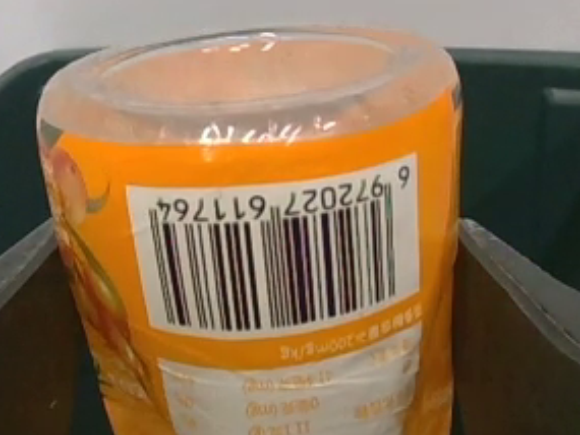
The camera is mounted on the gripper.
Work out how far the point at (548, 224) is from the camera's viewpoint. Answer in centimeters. about 36.6 centimeters
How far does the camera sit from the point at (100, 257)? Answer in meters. about 0.113 meters
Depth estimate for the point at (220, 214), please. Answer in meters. about 0.103 meters
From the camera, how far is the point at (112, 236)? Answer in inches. about 4.3 inches
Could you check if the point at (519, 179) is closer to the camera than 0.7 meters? yes
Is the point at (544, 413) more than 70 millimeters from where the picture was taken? yes
